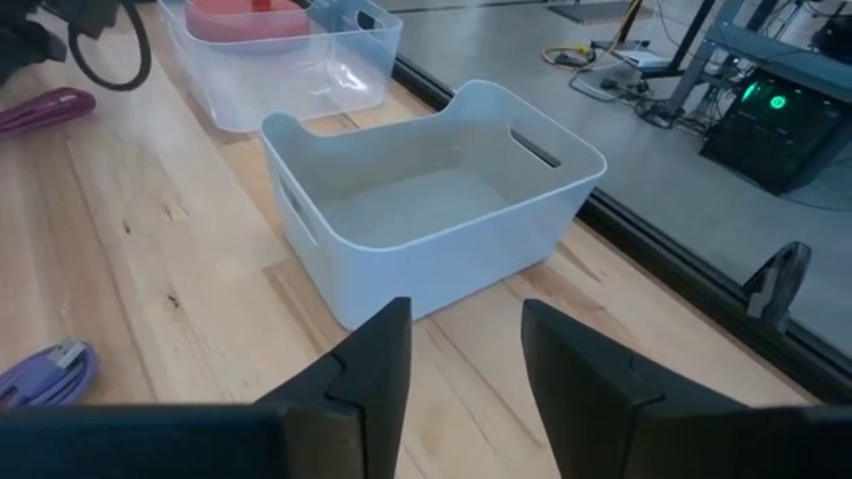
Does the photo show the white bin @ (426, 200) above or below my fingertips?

above

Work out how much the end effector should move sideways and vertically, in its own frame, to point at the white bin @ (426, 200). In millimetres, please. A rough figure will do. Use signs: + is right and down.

-11, 38

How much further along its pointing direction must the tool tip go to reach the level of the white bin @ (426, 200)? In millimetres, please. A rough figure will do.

250

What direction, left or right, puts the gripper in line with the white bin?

left

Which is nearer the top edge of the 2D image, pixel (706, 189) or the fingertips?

pixel (706, 189)

